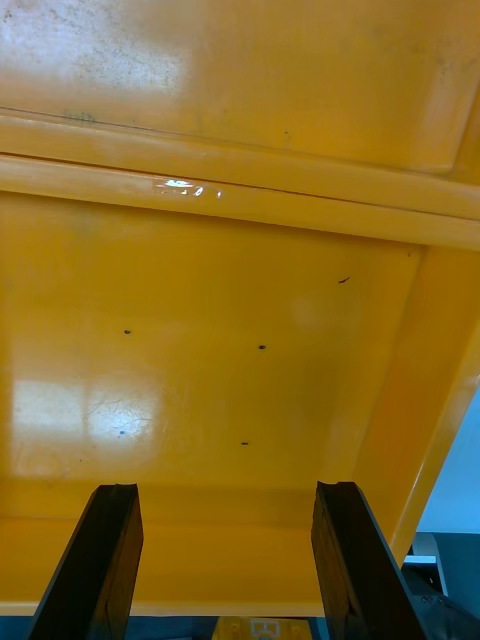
Query: How far from the camera would you say the spot at pixel (458, 65) is?
Result: Its depth is about 225 mm.
Query: Which is closer: the yellow bin @ (201, 329), the spot at pixel (244, 84)?
Result: The spot at pixel (244, 84) sits closer.
Query: Range to the spot at pixel (38, 22)?
Result: Around 203 mm.
